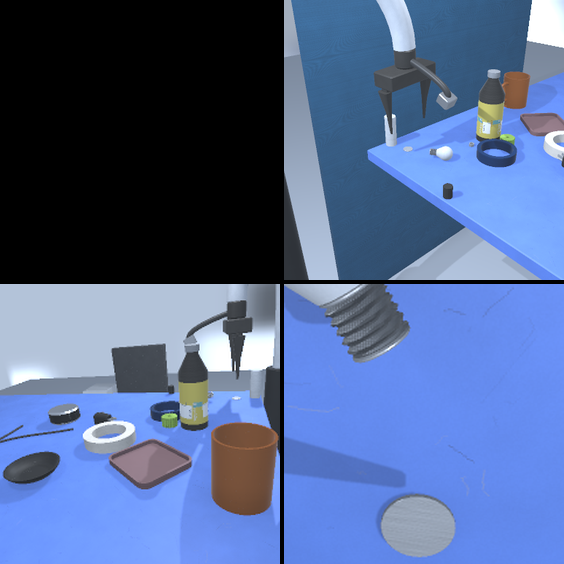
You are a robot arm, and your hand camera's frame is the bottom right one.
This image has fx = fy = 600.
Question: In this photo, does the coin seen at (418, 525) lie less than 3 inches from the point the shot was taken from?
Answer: no

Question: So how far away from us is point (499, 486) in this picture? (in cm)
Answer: 18.6 centimetres

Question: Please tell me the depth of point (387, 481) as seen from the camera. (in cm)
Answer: 18.7 centimetres

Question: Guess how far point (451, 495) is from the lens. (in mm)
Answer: 188 millimetres

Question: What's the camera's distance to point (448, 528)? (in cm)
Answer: 19.2 centimetres

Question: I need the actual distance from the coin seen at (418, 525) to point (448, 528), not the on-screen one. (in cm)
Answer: 1.0 centimetres

